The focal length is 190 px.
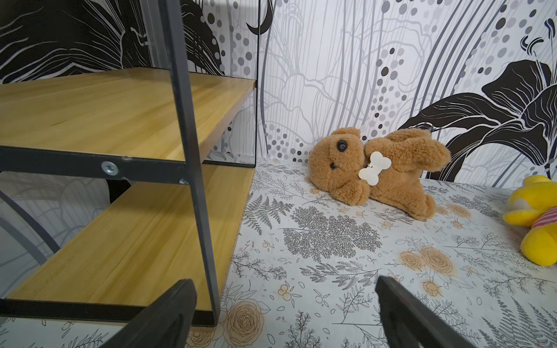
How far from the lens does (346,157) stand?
0.336 metres

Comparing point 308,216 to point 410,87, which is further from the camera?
point 410,87

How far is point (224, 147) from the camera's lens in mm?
518

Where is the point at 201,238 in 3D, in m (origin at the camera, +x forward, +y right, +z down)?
(0.122, -0.050, 0.037)

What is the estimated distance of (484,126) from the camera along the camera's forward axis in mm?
442

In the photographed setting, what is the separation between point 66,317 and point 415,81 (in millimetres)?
626

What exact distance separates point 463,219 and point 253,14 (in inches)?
21.82

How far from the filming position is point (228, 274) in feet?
0.777

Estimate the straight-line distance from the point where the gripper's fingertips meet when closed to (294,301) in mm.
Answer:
151

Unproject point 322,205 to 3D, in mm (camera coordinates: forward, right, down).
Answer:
(360, 75, 52)

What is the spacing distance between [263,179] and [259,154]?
128 millimetres

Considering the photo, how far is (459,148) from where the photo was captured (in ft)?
1.530

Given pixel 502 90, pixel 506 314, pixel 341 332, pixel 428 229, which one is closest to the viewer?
pixel 341 332

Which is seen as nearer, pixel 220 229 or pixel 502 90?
pixel 220 229

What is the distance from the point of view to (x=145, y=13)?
385 millimetres

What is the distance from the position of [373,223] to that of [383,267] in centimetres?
8.2

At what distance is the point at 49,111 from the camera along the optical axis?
135 mm

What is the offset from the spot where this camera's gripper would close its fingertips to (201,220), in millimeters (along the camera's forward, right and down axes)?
(20, -47, -25)

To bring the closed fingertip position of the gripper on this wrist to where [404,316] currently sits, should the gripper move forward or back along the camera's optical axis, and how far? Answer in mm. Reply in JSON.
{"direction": "back", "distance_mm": 22}

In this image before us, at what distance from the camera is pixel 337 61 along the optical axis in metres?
0.418

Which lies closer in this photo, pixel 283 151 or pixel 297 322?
pixel 297 322

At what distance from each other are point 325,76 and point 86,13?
0.409 m

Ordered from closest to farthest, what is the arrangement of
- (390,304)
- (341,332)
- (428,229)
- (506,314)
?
(390,304)
(341,332)
(506,314)
(428,229)

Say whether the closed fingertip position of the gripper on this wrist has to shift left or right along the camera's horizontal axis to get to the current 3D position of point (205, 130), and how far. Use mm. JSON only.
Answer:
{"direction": "left", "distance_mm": 51}

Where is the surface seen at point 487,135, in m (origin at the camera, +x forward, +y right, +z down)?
(0.449, 0.472, -0.085)

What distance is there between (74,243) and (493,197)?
2.515 ft

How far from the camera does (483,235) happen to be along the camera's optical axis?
0.342 m
